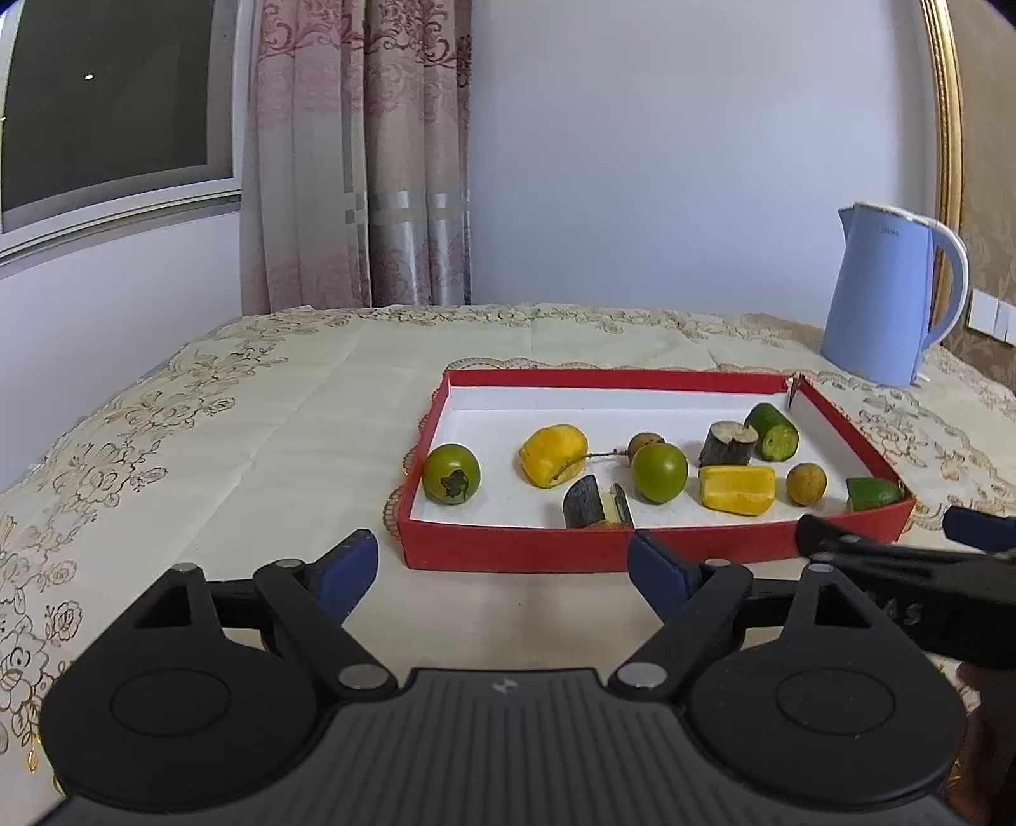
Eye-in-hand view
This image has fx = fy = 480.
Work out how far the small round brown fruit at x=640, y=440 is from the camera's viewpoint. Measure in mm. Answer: Estimated at 308 millimeters.
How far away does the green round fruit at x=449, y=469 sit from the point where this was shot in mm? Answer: Roughly 266 millimeters from the viewpoint.
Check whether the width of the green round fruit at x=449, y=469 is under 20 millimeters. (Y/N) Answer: N
